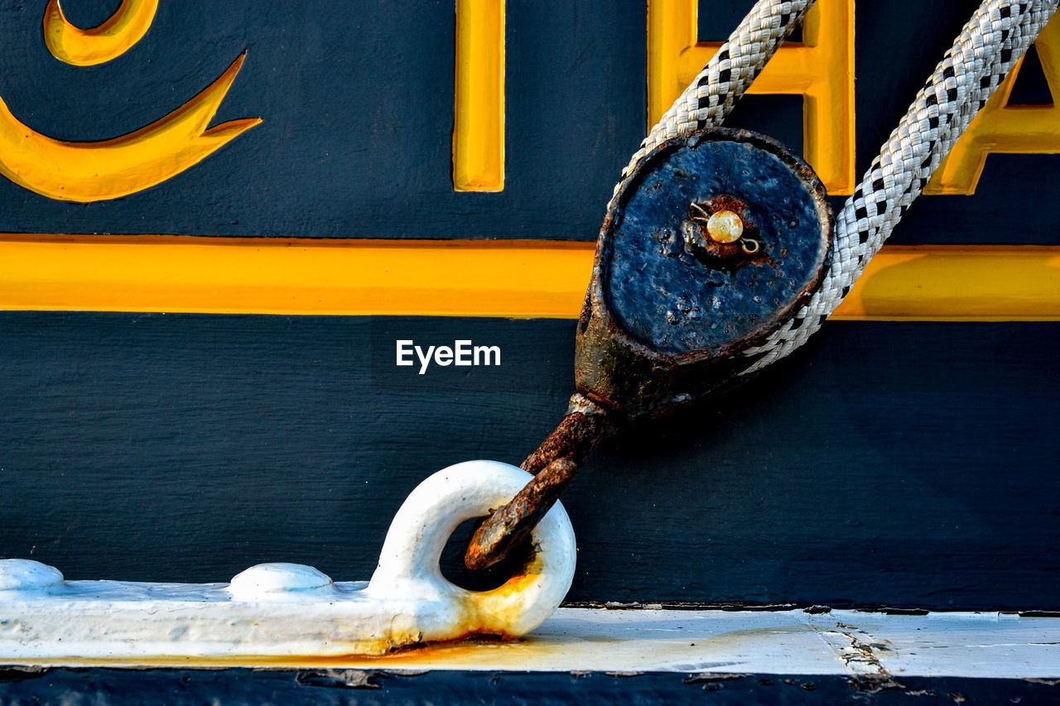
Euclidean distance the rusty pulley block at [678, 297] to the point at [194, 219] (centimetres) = 22.4
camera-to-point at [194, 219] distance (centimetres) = 63.6
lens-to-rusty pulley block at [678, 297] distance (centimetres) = 57.9
